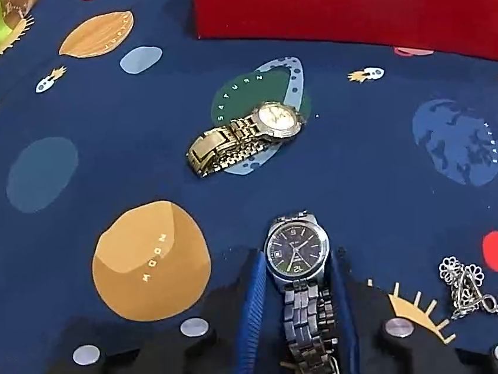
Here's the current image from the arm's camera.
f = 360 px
> Measured from the camera's view, what's the offset of the silver watch at (296, 243) from the gold watch at (271, 123) in left/right, up/down and forward/back?
11 mm to the right, 44 mm down, 38 mm back
> With the gripper fingers opening to 40 mm, is the gold watch at (271, 123) narrow enough to fit between them?
yes
